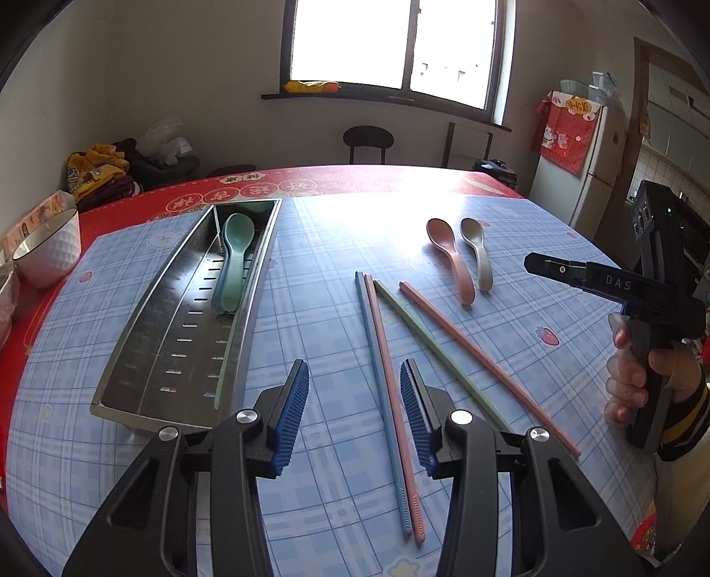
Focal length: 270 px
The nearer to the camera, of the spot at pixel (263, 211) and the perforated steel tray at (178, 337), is the perforated steel tray at (178, 337).
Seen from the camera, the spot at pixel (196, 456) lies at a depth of 2 inches.
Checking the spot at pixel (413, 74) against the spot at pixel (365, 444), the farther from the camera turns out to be the spot at pixel (413, 74).
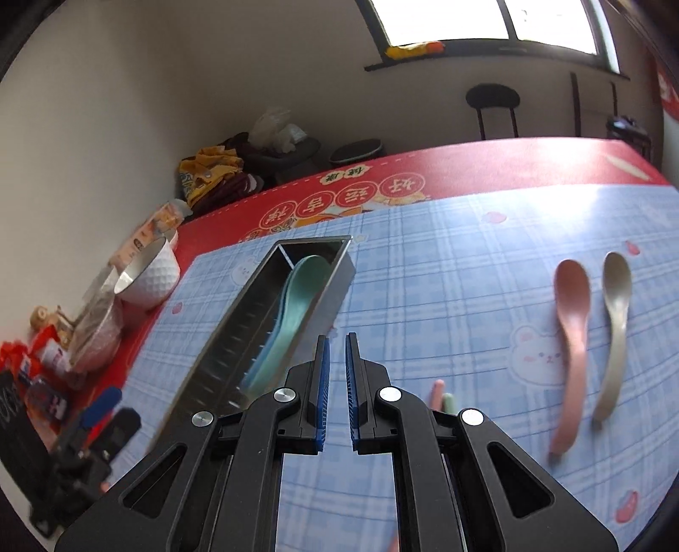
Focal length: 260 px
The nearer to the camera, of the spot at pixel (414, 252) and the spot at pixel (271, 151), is the spot at pixel (414, 252).
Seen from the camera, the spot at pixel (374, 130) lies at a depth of 41 inches.
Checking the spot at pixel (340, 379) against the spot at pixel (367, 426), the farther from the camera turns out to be the spot at pixel (340, 379).
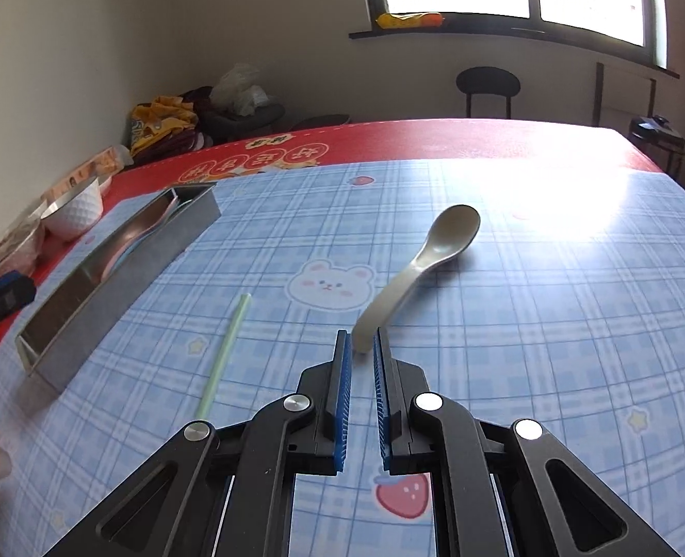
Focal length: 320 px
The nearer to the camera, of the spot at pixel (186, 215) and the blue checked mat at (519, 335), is the blue checked mat at (519, 335).
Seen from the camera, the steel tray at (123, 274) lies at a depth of 10 inches.
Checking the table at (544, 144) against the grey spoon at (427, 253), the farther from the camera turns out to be the table.
